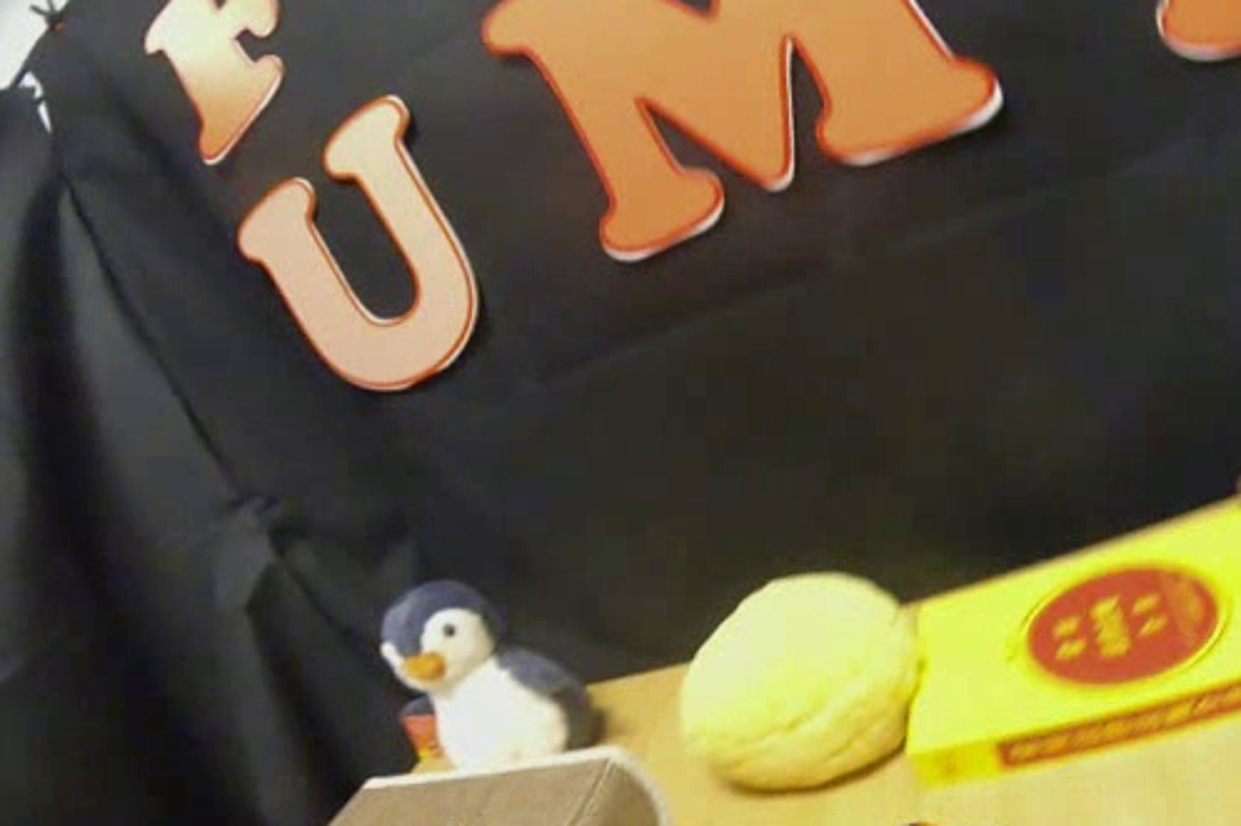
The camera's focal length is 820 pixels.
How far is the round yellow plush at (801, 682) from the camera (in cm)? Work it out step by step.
Actual size ≈ 14.7 cm
Endpoints: (685, 682), (915, 682)
Apparent size = 915 - 685 = 230 px
Distance from the camera = focal length * actual size / apparent size = 820 * 14.7 / 230 = 52.4 cm
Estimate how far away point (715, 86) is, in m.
0.589
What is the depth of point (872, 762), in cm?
52.0
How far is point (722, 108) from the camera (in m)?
0.597
